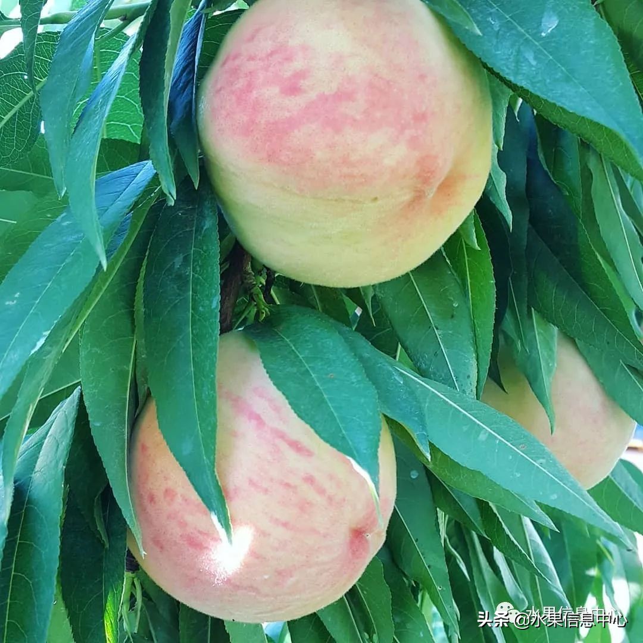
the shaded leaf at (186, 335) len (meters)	0.10
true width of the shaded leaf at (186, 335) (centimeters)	2
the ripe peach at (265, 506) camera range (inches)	14
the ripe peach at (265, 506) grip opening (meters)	0.08
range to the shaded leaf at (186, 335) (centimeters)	34
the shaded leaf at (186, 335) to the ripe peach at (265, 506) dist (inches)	2
